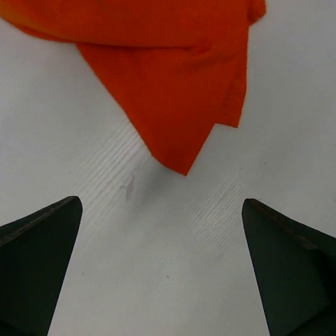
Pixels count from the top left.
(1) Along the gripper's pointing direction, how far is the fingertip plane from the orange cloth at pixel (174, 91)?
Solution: 153mm
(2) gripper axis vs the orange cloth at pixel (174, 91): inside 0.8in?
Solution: No
